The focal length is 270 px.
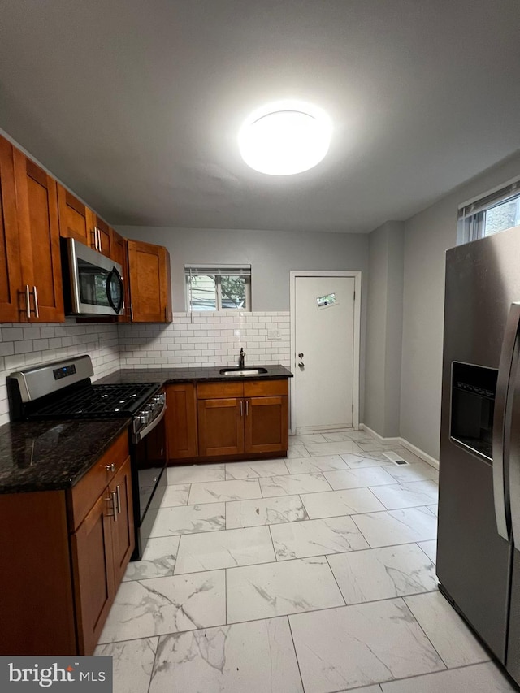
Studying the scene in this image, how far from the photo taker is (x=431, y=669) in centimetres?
111

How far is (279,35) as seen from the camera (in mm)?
1027

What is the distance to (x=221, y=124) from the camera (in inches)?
59.0

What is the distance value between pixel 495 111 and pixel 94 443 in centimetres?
260

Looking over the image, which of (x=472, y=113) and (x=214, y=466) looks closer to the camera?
(x=472, y=113)

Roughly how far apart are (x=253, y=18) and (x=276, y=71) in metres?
0.23

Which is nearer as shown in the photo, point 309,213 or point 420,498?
point 420,498

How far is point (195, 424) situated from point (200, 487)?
58cm

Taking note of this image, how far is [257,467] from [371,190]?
2.74 meters

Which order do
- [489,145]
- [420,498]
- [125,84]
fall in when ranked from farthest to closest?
[420,498] → [489,145] → [125,84]

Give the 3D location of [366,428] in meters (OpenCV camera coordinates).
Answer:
(1.39, 1.08, 3.57)

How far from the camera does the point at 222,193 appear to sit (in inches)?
91.5

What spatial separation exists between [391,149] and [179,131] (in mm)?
1296

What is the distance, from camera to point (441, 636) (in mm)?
1229

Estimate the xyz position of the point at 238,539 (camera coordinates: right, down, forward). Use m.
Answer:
(-0.14, 1.27, 1.79)

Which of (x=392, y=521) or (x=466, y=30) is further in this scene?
(x=392, y=521)

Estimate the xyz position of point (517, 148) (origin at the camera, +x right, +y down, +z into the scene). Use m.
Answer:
(1.64, -1.26, 1.73)

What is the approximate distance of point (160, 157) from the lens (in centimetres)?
179

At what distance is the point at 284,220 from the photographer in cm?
297

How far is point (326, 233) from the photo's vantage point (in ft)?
11.1

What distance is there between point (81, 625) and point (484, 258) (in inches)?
82.5

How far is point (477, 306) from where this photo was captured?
3.68 ft

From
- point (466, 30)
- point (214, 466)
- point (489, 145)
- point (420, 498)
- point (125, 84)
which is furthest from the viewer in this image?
point (214, 466)
